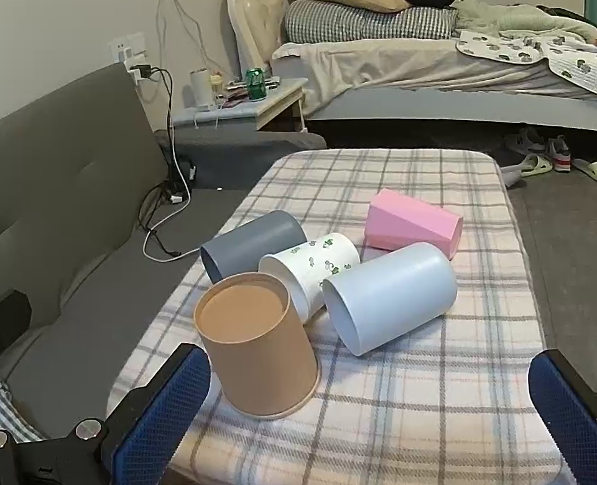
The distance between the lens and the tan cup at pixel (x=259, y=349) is 9.9 in.
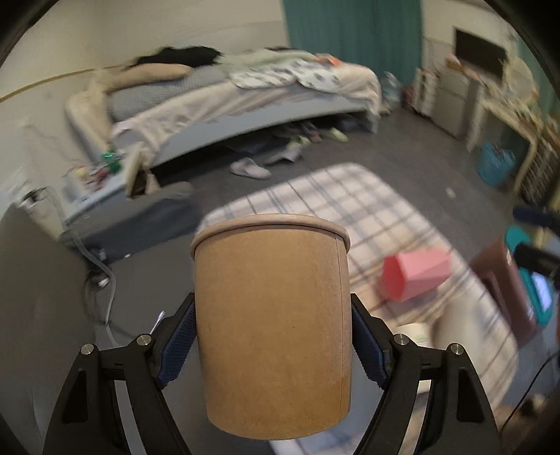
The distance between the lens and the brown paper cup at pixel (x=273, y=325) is 2.8 in.
